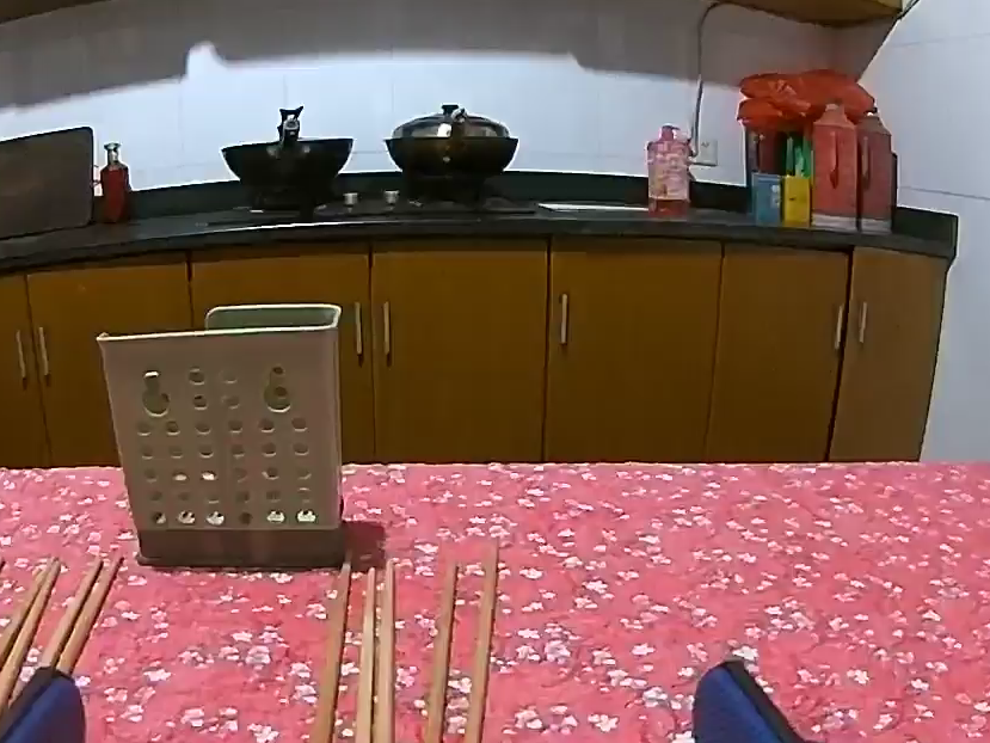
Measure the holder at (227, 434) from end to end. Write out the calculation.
Physical size ≈ 16.0 cm
Edges: (219, 307), (223, 567)
Size in pixels = sqrt((223 - 219)^2 + (567 - 307)^2) = 260 px
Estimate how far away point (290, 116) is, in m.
1.569
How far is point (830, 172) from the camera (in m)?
1.632
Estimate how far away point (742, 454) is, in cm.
170.2
